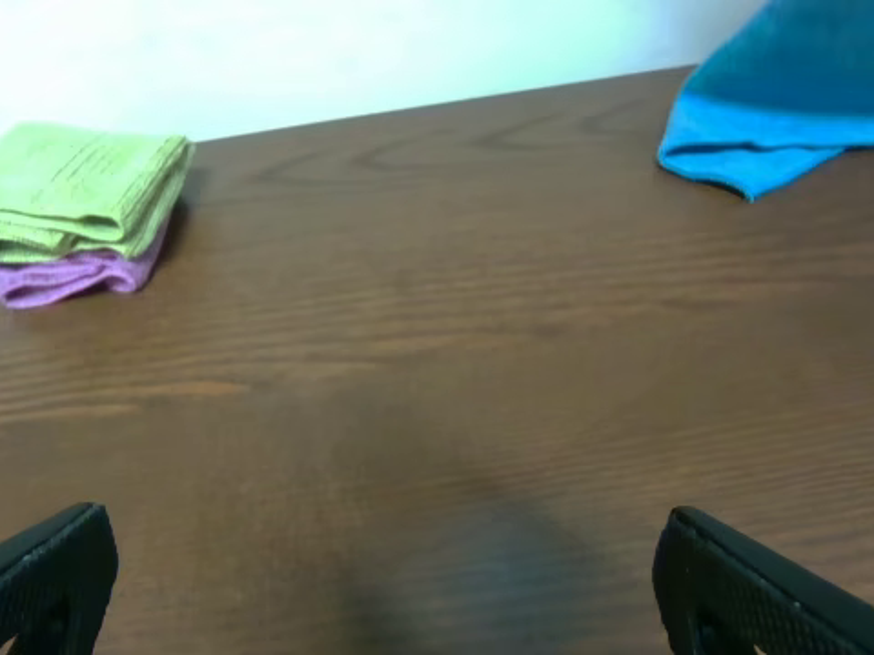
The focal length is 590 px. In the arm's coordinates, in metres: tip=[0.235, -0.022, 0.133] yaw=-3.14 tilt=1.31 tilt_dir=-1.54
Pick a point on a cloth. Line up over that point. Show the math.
Cloth: pixel (70, 190)
Going straight down, the gripper lands: below the picture
Gap right in the picture ~ -0.217 m
Gap up in the picture ~ 0.306 m
Picture right, in the arm's axes = (cos(yaw), sin(yaw)) = (cos(-3.14), sin(-3.14)) = (-1.000, -0.002)
Picture up, in the arm's axes = (-sin(yaw), cos(yaw)) = (0.002, -1.000)
Move = gap right * picture right + gap up * picture up = -0.217 * (-1.000, -0.002) + 0.306 * (0.002, -1.000) = (0.218, -0.306) m
Goal = tip + move = (0.235, -0.022) + (0.218, -0.306) = (0.453, -0.328) m
Distance to move = sqrt(0.218**2 + (-0.306)**2) = 0.376 m
Lined up before moving (within 0.02 m)? 0.376 >= 0.02, so no
